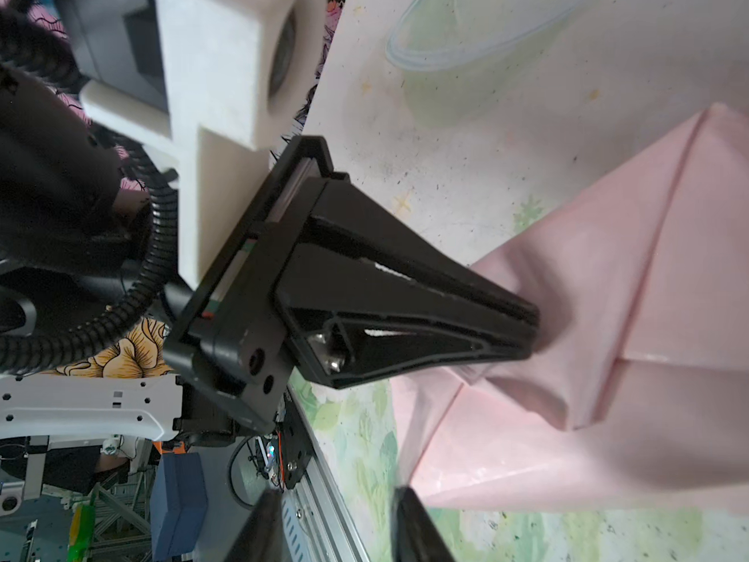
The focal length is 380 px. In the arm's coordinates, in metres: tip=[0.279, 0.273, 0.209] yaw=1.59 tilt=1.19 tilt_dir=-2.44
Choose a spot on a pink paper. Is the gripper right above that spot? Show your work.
Pink paper: pixel (706, 382)
Going straight down, the gripper lands at: (488, 489)
Gap right in the picture ≈ 0.062 m
Gap up in the picture ≈ 0.026 m
Picture right, in the arm's axes = (cos(yaw), sin(yaw)) = (cos(1.59), sin(1.59)) = (-0.019, 1.000)
Picture up, in the arm's axes = (-sin(yaw), cos(yaw)) = (-1.000, -0.019)
Move = gap right × picture right + gap up × picture up = 0.062 × (-0.019, 1.000) + 0.026 × (-1.000, -0.019) = (-0.027, 0.062) m
New position = tip + move = (0.279, 0.273) + (-0.027, 0.062) = (0.252, 0.335) m
Length of the move = √((-0.027)² + 0.062²) = 0.068 m
Lined up (within 0.02 m)? 0.068 ≥ 0.02, so no
